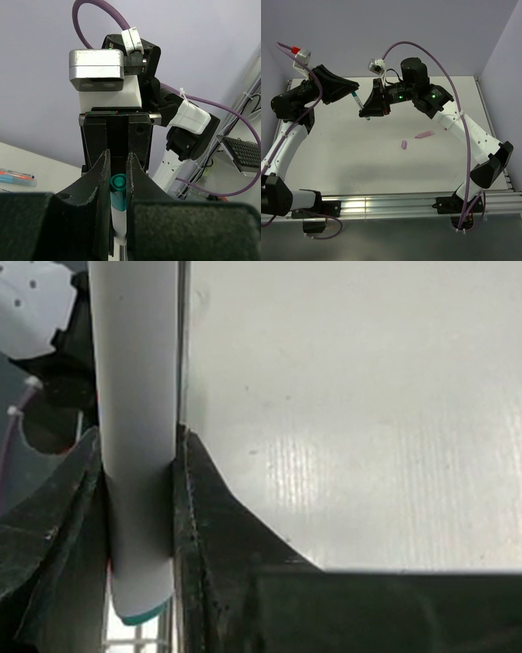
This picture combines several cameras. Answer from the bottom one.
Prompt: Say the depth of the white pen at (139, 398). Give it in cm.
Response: 11.6

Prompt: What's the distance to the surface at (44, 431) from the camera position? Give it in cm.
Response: 63.3

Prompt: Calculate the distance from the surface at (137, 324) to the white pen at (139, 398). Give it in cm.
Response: 1.5

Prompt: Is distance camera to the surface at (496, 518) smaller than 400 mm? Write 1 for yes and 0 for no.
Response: 0

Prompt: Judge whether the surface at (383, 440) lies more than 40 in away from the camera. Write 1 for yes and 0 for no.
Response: 0

